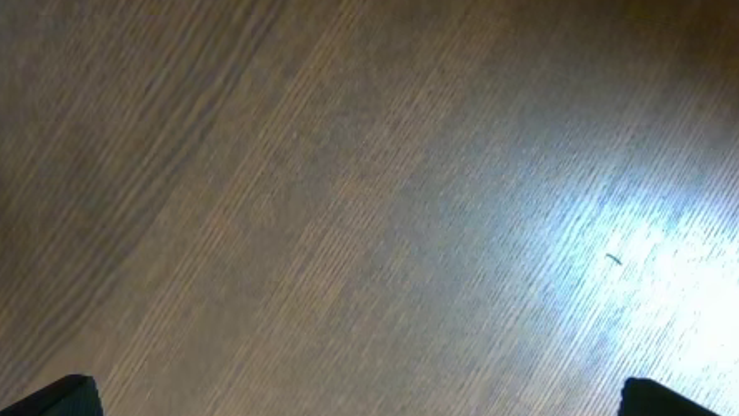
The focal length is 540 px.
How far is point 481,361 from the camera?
0.958 ft

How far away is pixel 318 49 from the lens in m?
0.274

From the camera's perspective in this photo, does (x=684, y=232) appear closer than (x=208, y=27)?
No

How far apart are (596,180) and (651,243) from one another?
4.7 cm

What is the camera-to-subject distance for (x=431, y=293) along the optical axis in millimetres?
287

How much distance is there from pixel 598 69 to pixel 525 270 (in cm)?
11.4

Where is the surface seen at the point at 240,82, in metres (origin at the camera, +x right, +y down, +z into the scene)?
(-0.065, -0.063, 0.270)

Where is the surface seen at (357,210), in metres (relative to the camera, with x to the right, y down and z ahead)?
(-0.007, 0.001, 0.280)

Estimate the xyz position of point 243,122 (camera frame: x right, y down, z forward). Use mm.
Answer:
(-64, -43, 272)

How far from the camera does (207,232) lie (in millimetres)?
273

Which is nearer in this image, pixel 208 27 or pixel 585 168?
pixel 208 27

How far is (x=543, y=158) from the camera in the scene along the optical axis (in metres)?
0.289

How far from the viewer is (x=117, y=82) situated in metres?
0.264

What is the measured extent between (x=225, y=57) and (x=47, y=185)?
10.9cm

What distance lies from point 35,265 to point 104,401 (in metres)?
0.078

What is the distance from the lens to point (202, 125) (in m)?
0.269

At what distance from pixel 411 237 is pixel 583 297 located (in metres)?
0.100

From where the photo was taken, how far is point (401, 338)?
287 millimetres

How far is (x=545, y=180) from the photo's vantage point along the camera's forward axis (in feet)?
0.951

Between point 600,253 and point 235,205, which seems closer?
point 235,205

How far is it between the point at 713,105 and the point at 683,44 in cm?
3.8
